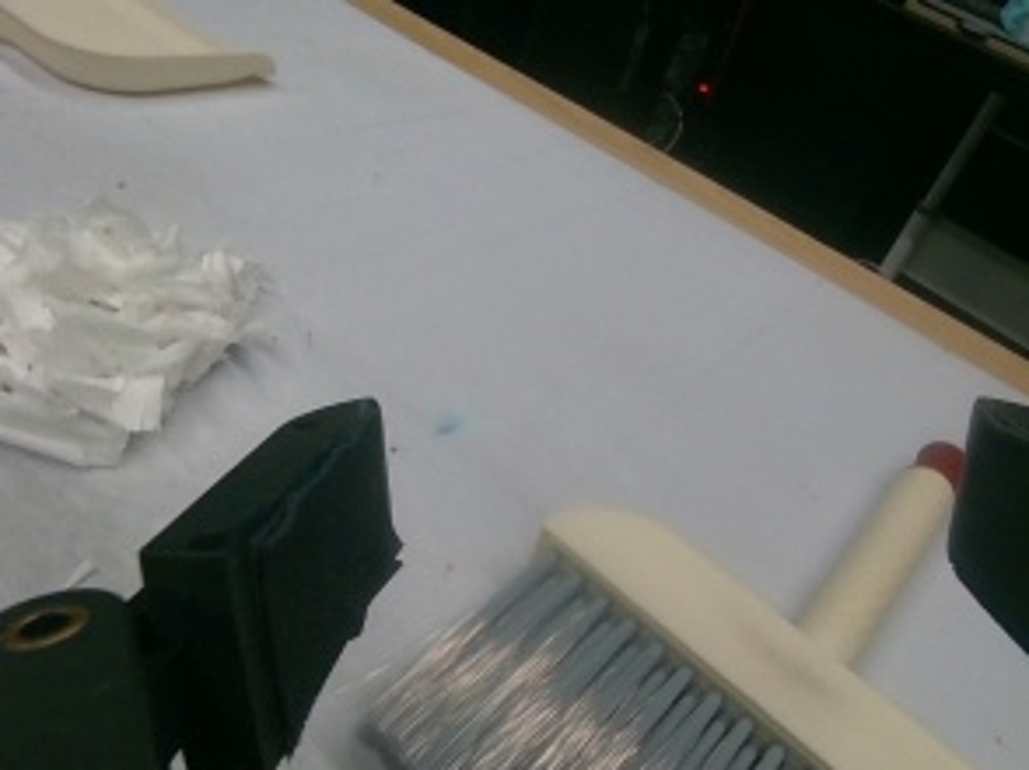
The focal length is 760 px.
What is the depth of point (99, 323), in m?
0.214
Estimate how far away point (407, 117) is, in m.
0.443
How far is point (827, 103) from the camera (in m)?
1.681
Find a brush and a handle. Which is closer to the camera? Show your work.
Brush: at (624, 708), depth ≈ 18.8 cm
Handle: at (887, 547), depth ≈ 27.9 cm
Depths: 18.8 < 27.9
Closer to the camera: brush
